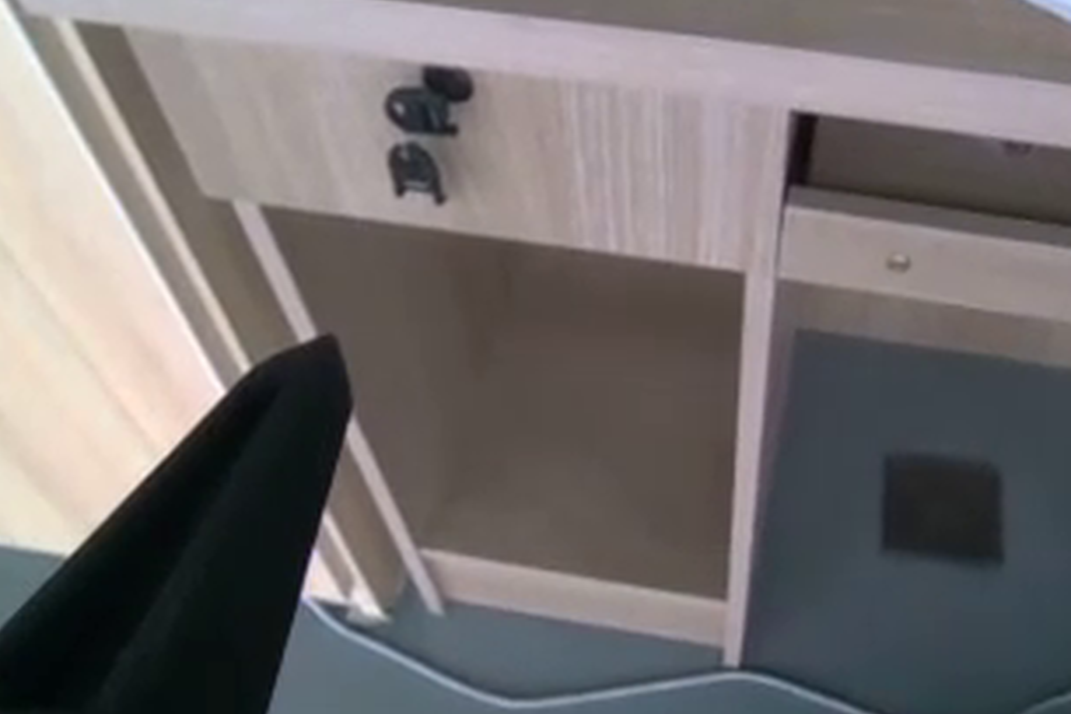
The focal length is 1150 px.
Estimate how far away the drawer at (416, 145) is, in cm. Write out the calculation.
Physical span ≈ 26.1 cm
Endpoints: (170, 114), (770, 191)
Span in the image = √((770 − 170)² + (191 − 114)²) = 605 px
Depth = focal length × physical span ÷ span in the image = 1150 × 26.1 ÷ 605 = 49.6 cm
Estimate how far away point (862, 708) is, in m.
0.93
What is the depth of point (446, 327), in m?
0.85
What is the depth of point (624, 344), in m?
0.98
